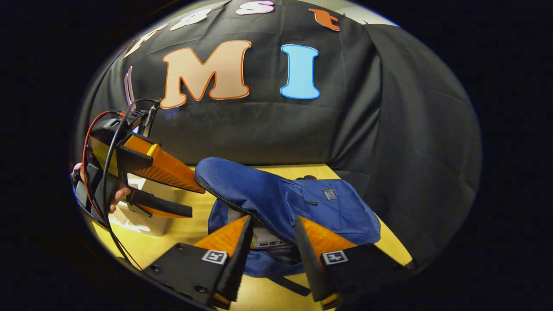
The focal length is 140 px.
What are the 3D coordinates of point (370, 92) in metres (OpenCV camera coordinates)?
(0.479, -0.386, 0.515)

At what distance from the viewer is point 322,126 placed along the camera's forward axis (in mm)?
578

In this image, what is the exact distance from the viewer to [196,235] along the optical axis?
249 millimetres

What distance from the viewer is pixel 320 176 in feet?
1.90

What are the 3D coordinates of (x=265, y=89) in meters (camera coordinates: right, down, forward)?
(-0.045, -0.296, 0.463)

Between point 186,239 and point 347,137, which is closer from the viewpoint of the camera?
point 186,239

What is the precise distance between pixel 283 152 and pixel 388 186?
665mm

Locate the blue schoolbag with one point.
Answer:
(302, 203)

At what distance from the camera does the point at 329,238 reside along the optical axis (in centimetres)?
8.9

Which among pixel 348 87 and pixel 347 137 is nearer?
pixel 348 87

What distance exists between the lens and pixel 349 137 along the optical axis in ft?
2.04

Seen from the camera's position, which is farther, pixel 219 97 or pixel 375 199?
pixel 375 199

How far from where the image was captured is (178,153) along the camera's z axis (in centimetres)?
51.7

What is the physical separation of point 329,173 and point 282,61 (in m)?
0.59

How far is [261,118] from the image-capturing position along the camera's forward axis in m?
0.52

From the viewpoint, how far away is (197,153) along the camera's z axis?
540mm

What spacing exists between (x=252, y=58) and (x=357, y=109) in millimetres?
532

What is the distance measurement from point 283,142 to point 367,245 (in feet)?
1.79
